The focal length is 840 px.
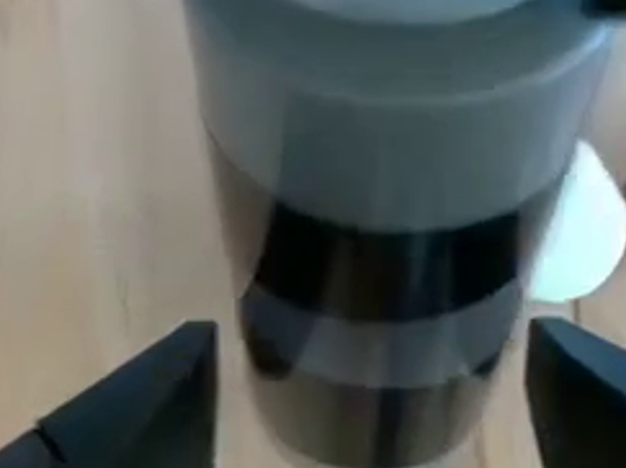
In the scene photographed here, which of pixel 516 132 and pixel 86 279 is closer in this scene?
pixel 516 132

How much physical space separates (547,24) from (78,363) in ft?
0.569

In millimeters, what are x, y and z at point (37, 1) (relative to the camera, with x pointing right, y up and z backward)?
(-68, 57, -205)

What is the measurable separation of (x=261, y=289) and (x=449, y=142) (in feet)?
0.099

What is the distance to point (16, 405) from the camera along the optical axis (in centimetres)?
20.1

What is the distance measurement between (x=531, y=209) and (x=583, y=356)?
30 millimetres

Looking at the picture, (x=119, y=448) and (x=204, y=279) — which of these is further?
(x=204, y=279)

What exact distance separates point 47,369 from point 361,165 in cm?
16.3

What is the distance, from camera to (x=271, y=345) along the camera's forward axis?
0.292 feet

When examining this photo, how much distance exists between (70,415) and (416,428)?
40 millimetres

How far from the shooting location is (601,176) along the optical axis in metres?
0.132

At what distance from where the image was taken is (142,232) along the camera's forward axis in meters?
0.210

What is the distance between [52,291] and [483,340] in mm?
143

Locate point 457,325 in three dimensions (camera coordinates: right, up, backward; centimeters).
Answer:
(1.4, -0.9, -8.0)

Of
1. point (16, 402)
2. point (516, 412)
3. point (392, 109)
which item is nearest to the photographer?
point (392, 109)

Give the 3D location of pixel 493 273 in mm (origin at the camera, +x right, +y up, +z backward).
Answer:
(16, -3, -74)

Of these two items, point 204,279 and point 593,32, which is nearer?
point 593,32

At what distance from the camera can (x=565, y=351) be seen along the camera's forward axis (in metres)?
0.094

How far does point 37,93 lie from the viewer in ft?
0.670

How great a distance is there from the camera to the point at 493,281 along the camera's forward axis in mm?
76

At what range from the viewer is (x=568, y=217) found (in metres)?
0.129

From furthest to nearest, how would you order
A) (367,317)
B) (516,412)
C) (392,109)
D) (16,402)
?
(516,412) → (16,402) → (367,317) → (392,109)

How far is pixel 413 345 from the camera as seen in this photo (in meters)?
0.080
